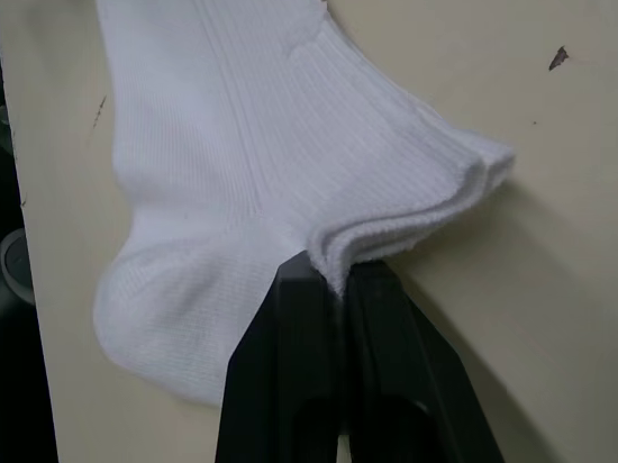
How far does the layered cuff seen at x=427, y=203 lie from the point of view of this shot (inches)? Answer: 3.4 inches
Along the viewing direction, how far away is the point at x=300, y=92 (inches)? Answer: 4.6 inches
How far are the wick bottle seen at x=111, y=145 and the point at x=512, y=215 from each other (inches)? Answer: no wick bottle visible
